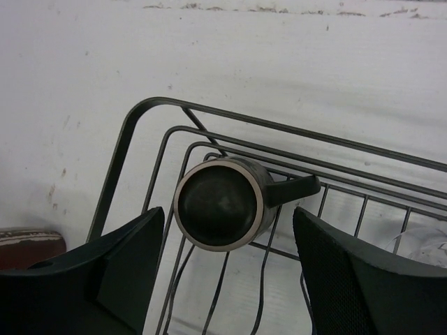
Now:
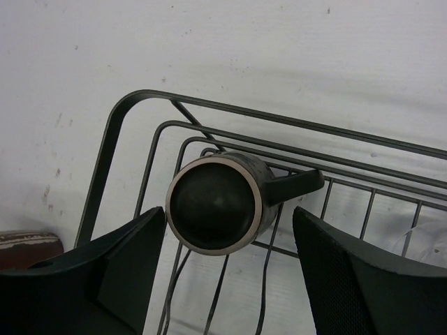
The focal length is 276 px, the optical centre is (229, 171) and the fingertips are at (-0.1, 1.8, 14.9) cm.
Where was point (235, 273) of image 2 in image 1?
[233, 274]
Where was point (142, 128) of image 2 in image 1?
[150, 132]
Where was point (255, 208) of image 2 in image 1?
[257, 208]
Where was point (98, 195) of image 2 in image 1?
[109, 196]
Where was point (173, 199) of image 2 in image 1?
[181, 198]
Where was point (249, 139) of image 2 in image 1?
[251, 145]
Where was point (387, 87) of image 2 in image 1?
[381, 101]
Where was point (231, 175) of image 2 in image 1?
[235, 177]
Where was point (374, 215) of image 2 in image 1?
[366, 220]
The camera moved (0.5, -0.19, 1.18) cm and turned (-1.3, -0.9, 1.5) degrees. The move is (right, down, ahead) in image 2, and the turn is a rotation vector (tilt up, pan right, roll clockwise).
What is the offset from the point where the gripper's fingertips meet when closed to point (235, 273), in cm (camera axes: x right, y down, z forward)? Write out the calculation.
Same point in image 1: (233, 274)
Lens distortion: small
Corrected for the turn = (233, 274) rotated by (1.3, 0.9, -1.5) degrees = (240, 267)
Disparity in y = 267 - 273 = -6 px, too small to triangulate
Depth ≈ 24.0 cm
Right of the camera = (x - centre x) × depth / focal length = (235 - 229) × 24.0 / 276 = 0.5 cm
Down from the camera = (y - centre y) × depth / focal length = (273 - 171) × 24.0 / 276 = 8.9 cm
From the fingertips = (right, down, depth) - fingertips = (0.5, 8.9, 24.0) - (-0.1, 1.8, 14.9) = (0.6, 7.1, 9.1) cm
Would the fingertips close on that exact spot? no
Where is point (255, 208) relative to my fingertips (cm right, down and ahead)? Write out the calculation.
Same point in image 1: (257, 208)
Lens distortion: small
Corrected for the turn = (257, 208) rotated by (1.3, 0.9, -1.5) degrees = (262, 201)
Disparity in x = 262 - 255 = 7 px, too small to triangulate
Depth ≈ 13.2 cm
Right of the camera = (x - centre x) × depth / focal length = (255 - 229) × 13.2 / 276 = 1.2 cm
Down from the camera = (y - centre y) × depth / focal length = (208 - 171) × 13.2 / 276 = 1.8 cm
From the fingertips = (right, down, depth) - fingertips = (1.2, 1.8, 13.2) - (-0.1, 1.8, 14.9) = (1.3, 0.0, -1.7) cm
Would the fingertips close on that exact spot? maybe
